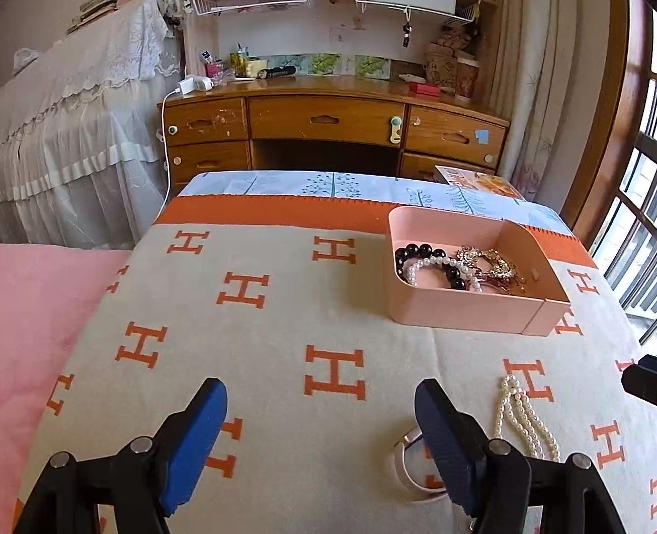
the spot at pixel (238, 315) camera depth: 26.4 cm.
the spot at pixel (432, 162) distance from viewpoint: 93.8 cm.
camera-nearest of the spot at pixel (350, 406) and the spot at pixel (89, 466): The spot at pixel (89, 466).
the spot at pixel (87, 221) distance to camera: 107.5 cm.
